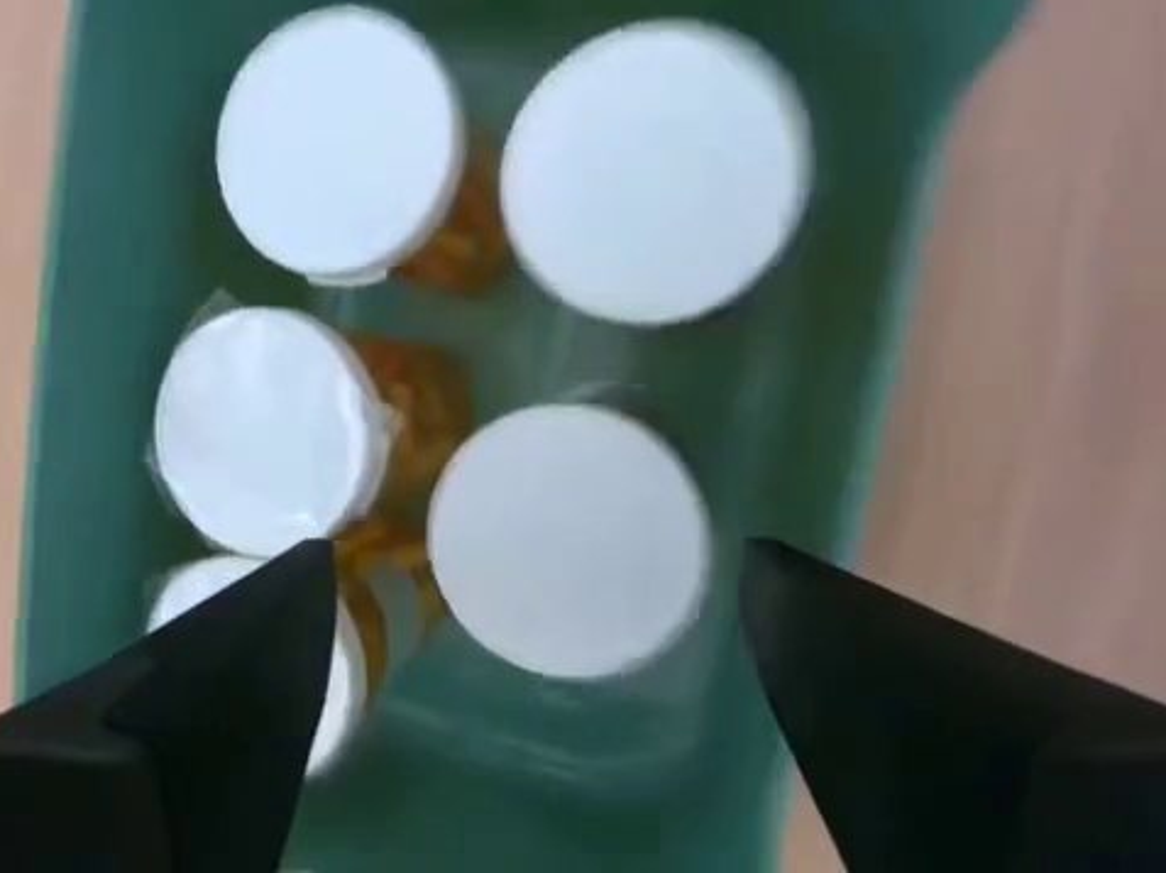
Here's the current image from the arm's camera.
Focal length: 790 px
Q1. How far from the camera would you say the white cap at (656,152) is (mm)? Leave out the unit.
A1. 118

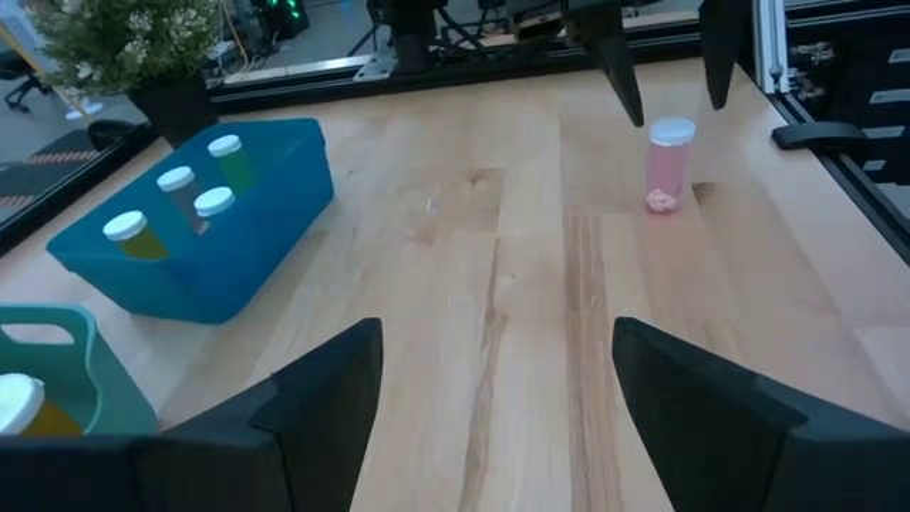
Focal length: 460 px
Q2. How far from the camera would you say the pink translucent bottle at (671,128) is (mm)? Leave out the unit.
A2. 287

